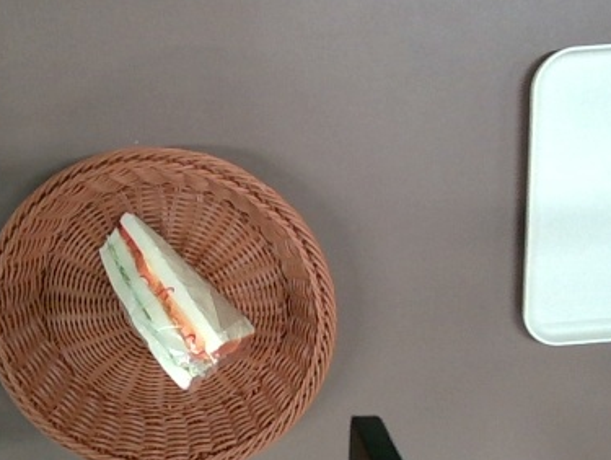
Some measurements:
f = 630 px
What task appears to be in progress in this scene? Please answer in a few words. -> Moving food between containers
The sandwich at (170,300) and the basket at (48,354): distance? In cm, please. Format: JSON -> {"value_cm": 16.8}
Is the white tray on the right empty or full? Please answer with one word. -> Empty
what depth is the sandwich at (170,300) at
In cm, please. Format: JSON -> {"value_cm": 47.1}
Compute the depth of the basket at (48,354) in camera coordinates. In cm, please. Format: JSON -> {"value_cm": 55.7}
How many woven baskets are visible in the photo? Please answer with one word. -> One
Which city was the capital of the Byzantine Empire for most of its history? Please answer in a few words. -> Constantinople
Estimate the distance between the camera and the spot at pixel (70,439). In cm, please. Format: JSON -> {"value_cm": 54.4}
